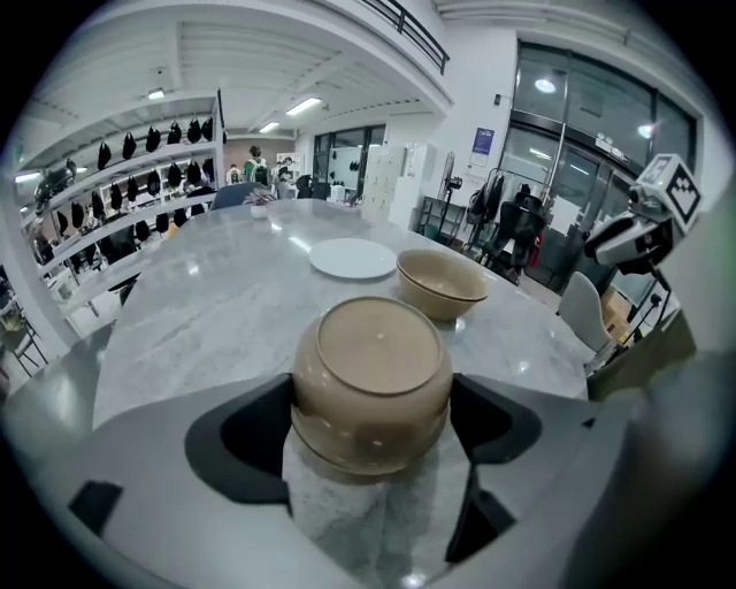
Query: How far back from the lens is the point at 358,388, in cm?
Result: 8.1
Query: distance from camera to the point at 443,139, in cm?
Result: 237.6
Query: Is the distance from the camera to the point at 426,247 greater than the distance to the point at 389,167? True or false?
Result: False
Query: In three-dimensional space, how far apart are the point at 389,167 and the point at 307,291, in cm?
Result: 366.9
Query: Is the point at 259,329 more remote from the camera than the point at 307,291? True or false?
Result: False
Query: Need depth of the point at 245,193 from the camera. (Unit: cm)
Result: 78.9
